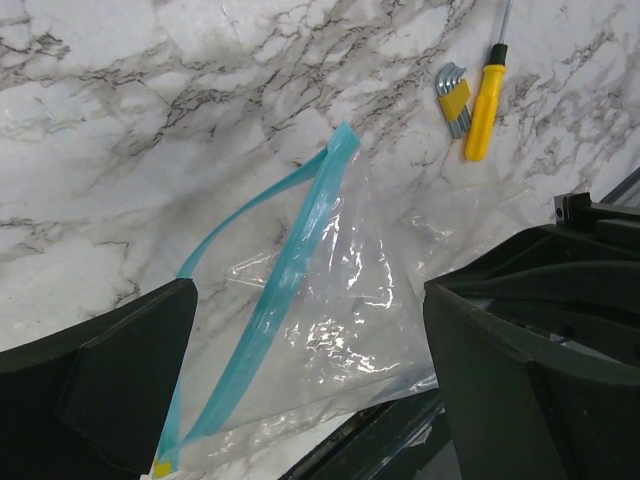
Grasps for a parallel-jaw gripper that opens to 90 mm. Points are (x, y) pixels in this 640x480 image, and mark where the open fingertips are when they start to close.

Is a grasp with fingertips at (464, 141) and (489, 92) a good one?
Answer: No

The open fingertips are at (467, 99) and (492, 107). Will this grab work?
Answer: Yes

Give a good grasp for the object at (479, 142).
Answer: [[452, 137], [499, 103]]

